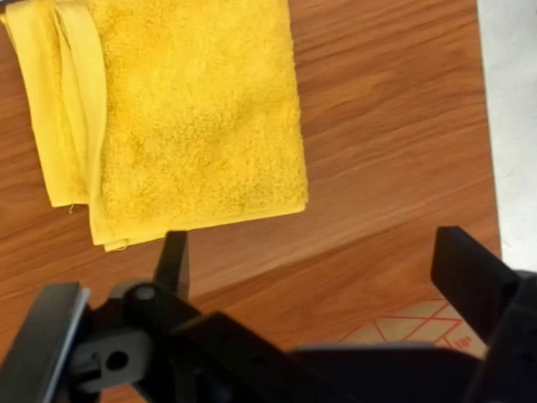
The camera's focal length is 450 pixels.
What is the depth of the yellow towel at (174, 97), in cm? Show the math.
Actual size ~ 17.0 cm
Opposite edges: (33, 127), (294, 73)
Size in the image = sqrt((294 - 33)**2 + (127 - 73)**2) = 267 px
Distance = focal length * actual size / size in the image = 450 * 17.0 / 267 = 28.7 cm
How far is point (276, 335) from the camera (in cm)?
36.9
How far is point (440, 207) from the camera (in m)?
0.349
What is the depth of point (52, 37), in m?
0.274
